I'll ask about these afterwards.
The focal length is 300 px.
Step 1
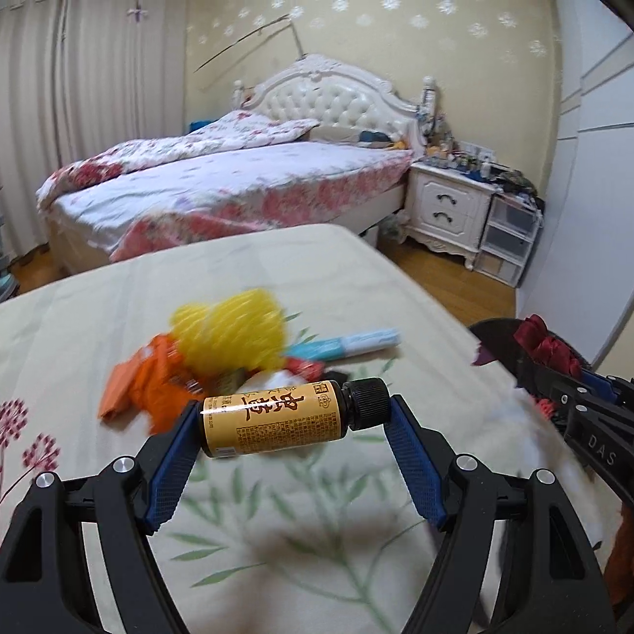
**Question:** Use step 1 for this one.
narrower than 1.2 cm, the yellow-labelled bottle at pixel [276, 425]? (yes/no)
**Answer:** no

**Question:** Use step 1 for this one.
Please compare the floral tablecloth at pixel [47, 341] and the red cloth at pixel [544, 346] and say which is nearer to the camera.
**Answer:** the red cloth

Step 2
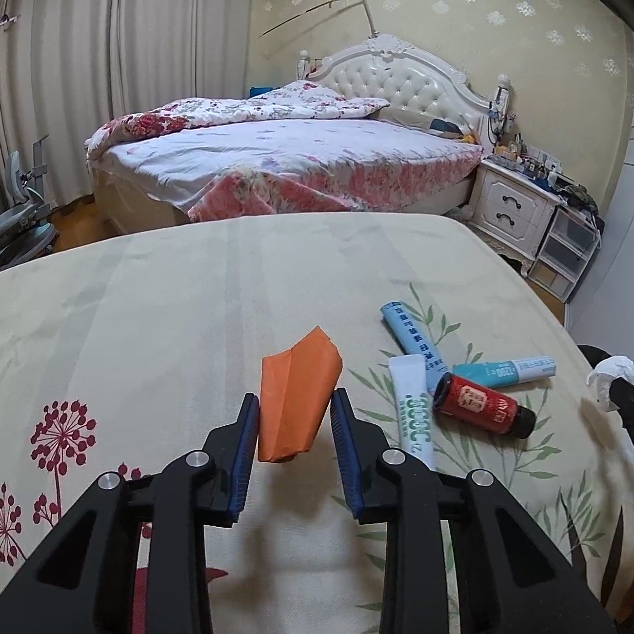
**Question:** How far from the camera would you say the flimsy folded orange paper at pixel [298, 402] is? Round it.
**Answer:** 11 cm

